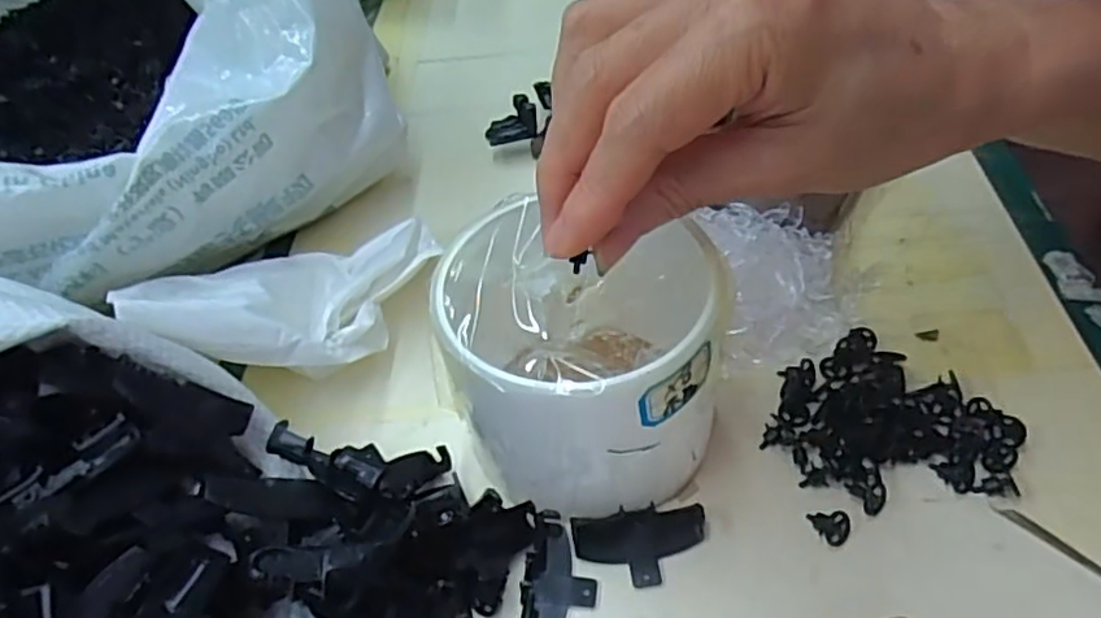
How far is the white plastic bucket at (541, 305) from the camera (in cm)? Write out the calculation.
Edge pixels: (535, 195), (535, 504)
Physical span ~ 9.9 cm
Span in pixels = 504 - 195 = 309 px
Focal length ~ 750 px
Distance from the camera = focal length * physical span / span in pixels = 750 * 9.9 / 309 = 24.0 cm
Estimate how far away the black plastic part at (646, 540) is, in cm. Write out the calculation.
Edge pixels: (575, 555), (704, 536)
Physical span ~ 4.1 cm
Span in pixels = sqrt((704 - 575)**2 + (555 - 536)**2) = 130 px
Distance from the camera = focal length * physical span / span in pixels = 750 * 4.1 / 130 = 23.7 cm
